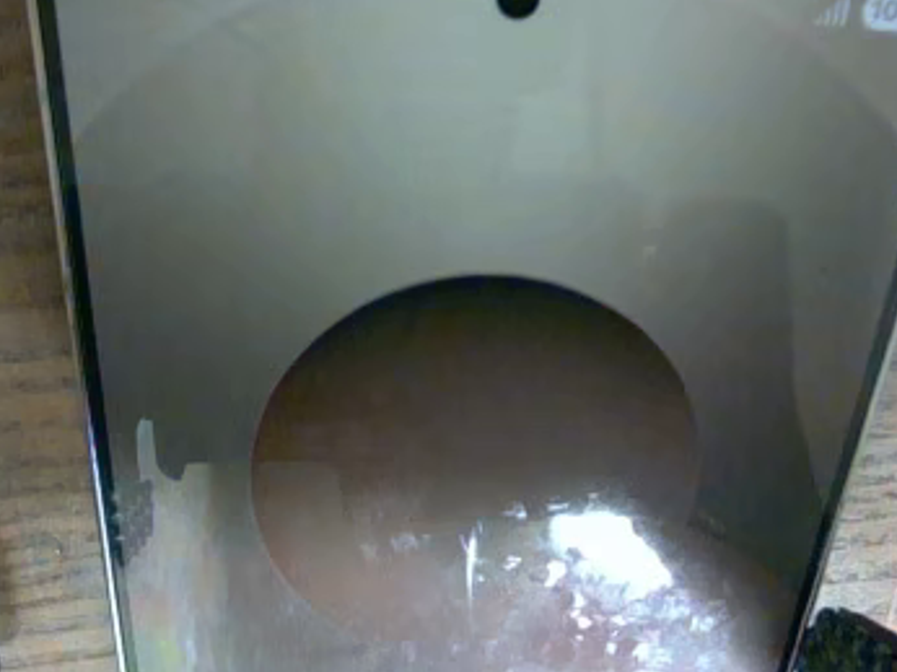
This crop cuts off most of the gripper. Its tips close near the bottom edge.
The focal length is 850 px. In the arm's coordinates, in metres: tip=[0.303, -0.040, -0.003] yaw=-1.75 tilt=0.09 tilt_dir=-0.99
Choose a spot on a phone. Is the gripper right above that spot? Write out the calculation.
Phone: pixel (493, 175)
Going straight down, the gripper lands at: (391, 653)
Offset right in the picture ≈ 0.009 m
Offset up in the picture ≈ 0.055 m
Picture right, in the arm's axes = (cos(yaw), sin(yaw)) = (cos(-1.75), sin(-1.75)) = (-0.178, -0.984)
Picture up, in the arm's axes = (-sin(yaw), cos(yaw)) = (0.984, -0.178)
Move = offset right × picture right + offset up × picture up = 0.009 × (-0.178, -0.984) + 0.055 × (0.984, -0.178) = (0.053, -0.019) m
New position = tip + move = (0.303, -0.040) + (0.053, -0.019) = (0.356, -0.059) m
Distance to move = √(0.053² + (-0.019)²) = 0.056 m
Lined up (within 0.02 m)? 0.056 ≥ 0.02, so no
